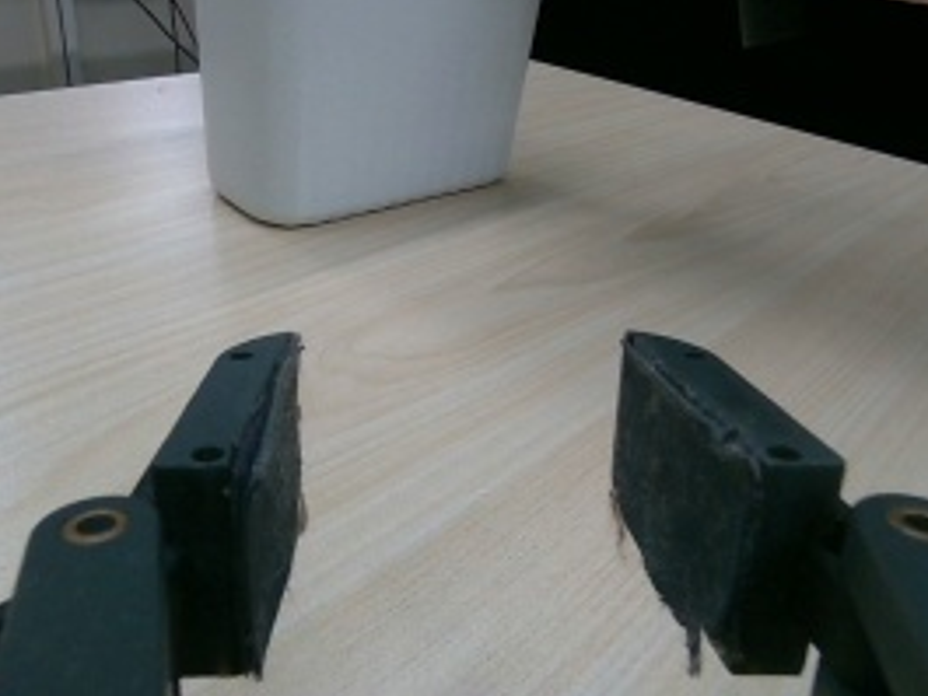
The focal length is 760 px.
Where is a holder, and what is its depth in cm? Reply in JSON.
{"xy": [365, 64], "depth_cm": 29.1}
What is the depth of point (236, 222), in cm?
31.6
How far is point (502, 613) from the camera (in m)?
0.159
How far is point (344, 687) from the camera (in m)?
0.141
